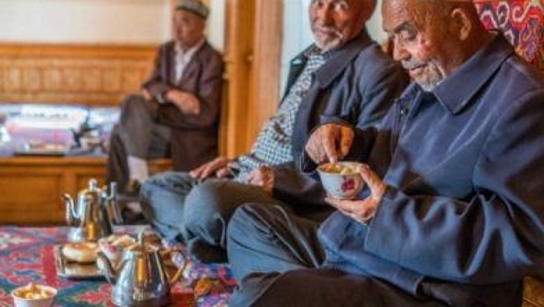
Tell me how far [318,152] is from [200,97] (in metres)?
2.76

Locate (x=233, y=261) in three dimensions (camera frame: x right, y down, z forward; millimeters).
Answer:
(-121, 342, 3089)

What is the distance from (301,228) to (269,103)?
2.09 m

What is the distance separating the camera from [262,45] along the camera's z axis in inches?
194

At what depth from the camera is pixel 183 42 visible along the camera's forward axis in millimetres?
5613

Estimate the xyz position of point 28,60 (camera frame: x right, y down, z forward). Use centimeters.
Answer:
(-184, -70, 730)

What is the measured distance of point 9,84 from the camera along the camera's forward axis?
729cm

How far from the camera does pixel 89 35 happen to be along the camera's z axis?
7.38 meters

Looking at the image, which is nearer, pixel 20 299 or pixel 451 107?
pixel 451 107

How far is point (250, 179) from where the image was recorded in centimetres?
340

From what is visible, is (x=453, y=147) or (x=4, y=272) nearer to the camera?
(x=453, y=147)

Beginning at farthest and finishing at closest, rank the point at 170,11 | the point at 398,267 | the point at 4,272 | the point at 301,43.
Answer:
1. the point at 170,11
2. the point at 301,43
3. the point at 4,272
4. the point at 398,267

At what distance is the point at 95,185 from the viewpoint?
12.1 feet

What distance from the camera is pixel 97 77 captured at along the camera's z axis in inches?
292

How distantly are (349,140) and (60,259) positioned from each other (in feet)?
3.82

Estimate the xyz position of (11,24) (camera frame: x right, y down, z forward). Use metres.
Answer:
(-1.96, -0.97, 7.27)

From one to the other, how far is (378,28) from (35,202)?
9.56 feet

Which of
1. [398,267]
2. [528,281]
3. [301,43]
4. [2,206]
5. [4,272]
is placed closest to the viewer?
[398,267]

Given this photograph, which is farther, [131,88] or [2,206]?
[131,88]

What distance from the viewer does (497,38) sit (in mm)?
2308

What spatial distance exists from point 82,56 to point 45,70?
30 cm

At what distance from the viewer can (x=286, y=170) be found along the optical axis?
3.33 metres

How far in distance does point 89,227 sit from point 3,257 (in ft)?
1.11
